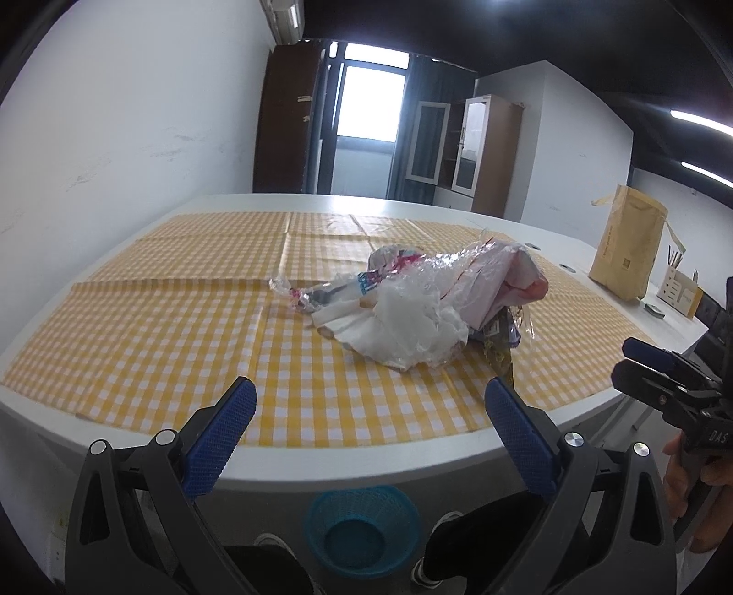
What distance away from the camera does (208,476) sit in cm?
6.5

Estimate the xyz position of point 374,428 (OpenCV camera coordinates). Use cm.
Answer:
(0.4, 10.2, 21.6)

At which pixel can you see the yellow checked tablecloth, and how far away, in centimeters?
(161, 321), 28.4 centimeters

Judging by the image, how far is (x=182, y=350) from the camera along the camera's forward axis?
0.25 metres

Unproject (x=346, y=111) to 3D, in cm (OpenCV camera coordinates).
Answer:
(-30.7, -245.6, 299.1)

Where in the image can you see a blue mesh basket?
(362, 531)

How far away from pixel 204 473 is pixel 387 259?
40.3 centimetres

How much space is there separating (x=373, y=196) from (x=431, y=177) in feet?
2.77

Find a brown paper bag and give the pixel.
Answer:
[628,247]

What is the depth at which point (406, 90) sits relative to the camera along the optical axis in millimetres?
2726

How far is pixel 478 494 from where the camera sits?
780 mm

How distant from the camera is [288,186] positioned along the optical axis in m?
2.26

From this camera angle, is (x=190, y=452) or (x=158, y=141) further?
(x=158, y=141)

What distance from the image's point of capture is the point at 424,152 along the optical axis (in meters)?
3.05

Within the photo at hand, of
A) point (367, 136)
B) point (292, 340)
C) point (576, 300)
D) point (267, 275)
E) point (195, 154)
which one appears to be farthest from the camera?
point (367, 136)

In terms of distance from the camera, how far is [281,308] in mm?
349

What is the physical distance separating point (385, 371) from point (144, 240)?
0.66 metres

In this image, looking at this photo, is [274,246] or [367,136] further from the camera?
[367,136]

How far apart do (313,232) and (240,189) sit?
1.58 meters

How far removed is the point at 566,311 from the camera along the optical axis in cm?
46.6
